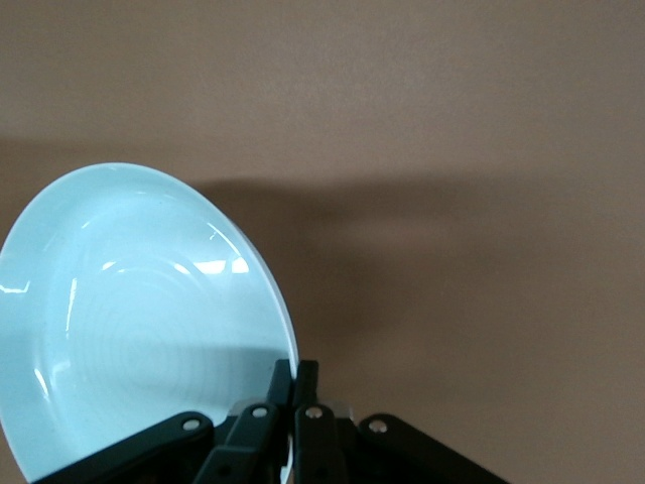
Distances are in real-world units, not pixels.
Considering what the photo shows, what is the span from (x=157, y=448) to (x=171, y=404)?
0.103m

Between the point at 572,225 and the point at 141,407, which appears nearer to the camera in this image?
the point at 141,407

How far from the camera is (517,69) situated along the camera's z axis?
25.2 centimetres

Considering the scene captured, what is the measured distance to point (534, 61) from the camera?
0.250 m

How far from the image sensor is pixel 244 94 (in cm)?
27.1

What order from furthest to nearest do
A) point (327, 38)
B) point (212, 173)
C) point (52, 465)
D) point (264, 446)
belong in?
1. point (212, 173)
2. point (327, 38)
3. point (52, 465)
4. point (264, 446)

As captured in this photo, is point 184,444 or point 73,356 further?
point 73,356

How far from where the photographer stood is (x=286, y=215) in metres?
0.291

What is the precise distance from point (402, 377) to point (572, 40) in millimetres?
267

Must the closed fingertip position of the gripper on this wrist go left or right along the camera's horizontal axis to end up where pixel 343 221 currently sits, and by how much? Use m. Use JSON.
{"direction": "right", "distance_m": 0.024}

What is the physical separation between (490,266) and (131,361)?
244 millimetres

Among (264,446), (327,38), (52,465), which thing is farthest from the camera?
(327,38)

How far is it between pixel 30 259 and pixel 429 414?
0.303 meters

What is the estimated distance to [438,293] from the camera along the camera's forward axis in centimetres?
29.8

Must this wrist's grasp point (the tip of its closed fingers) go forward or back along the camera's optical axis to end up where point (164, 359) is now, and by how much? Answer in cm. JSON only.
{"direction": "forward", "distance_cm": 3.1}

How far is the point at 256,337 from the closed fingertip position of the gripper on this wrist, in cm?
3.2

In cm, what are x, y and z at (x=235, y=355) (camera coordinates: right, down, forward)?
(-4.3, 5.3, 18.5)

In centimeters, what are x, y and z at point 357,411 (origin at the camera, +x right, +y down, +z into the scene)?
(2.7, 14.3, 33.1)

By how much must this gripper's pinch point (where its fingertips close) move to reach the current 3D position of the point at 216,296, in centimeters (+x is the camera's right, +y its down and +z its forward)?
(-4.1, -3.5, 2.0)

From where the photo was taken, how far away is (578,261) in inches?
11.11

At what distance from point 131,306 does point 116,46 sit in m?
0.191

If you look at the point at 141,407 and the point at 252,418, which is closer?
the point at 252,418

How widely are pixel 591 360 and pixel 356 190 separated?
227mm

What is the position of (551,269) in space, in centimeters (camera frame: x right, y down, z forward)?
(16.7, 1.9, 28.5)

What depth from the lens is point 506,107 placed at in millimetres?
259

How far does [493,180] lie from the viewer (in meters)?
0.272

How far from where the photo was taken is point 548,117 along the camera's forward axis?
0.848ft
